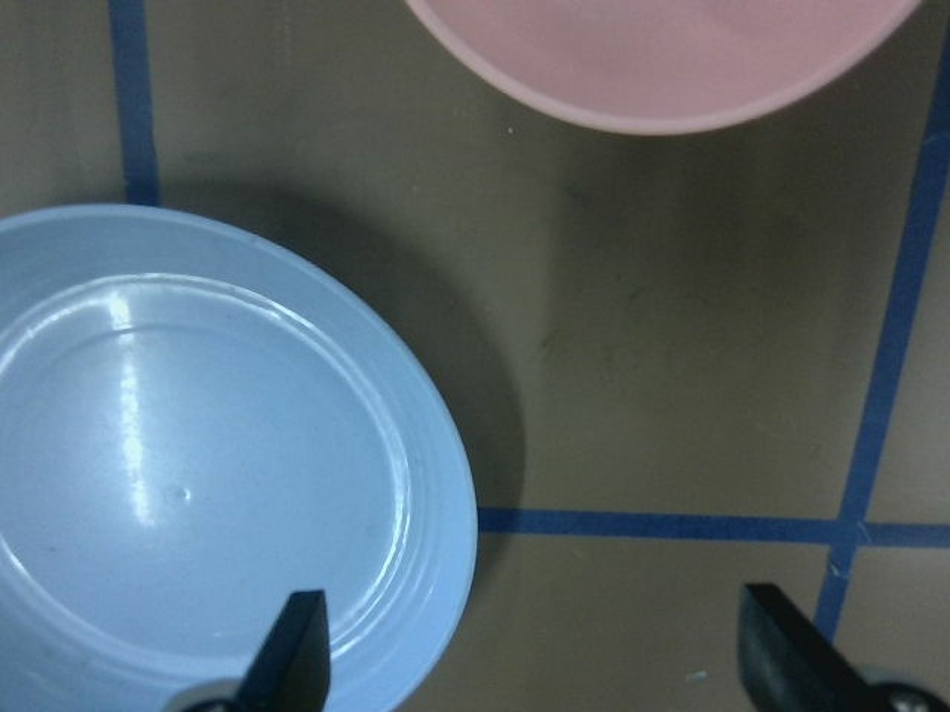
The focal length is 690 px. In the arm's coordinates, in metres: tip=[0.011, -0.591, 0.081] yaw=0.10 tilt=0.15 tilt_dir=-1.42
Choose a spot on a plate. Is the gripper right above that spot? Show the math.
Plate: pixel (226, 441)
Where the gripper would land: (511, 466)
Error right in the picture: about -0.093 m
Error up in the picture: about 0.014 m
Picture right, in the arm's axes = (cos(yaw), sin(yaw)) = (cos(0.10), sin(0.10)) = (0.995, 0.100)
Picture up, in the arm's axes = (-sin(yaw), cos(yaw)) = (-0.100, 0.995)
Move = error right * picture right + error up * picture up = -0.093 * (0.995, 0.100) + 0.014 * (-0.100, 0.995) = (-0.094, 0.005) m
Goal = tip + move = (0.011, -0.591) + (-0.094, 0.005) = (-0.083, -0.586) m
Length of the move = sqrt((-0.094)^2 + 0.005^2) = 0.094 m
Lined up (within 0.02 m)? 0.094 >= 0.02, so no
